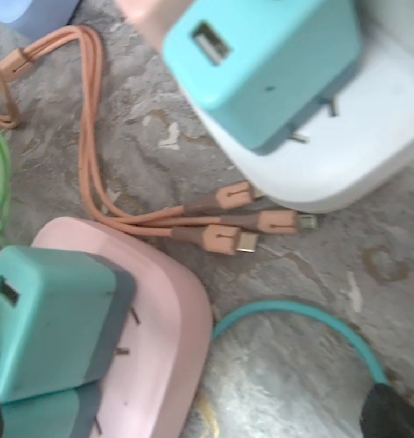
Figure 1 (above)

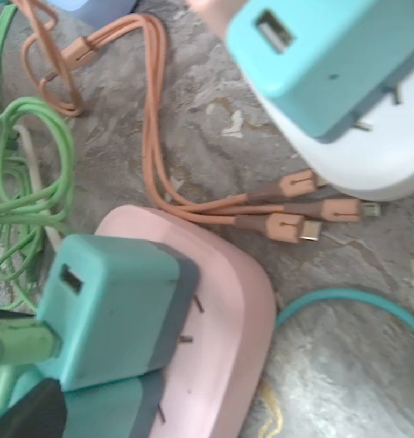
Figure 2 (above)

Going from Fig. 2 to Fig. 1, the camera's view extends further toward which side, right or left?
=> right
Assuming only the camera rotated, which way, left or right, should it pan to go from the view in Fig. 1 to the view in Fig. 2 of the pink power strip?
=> left
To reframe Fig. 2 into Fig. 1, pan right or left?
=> right
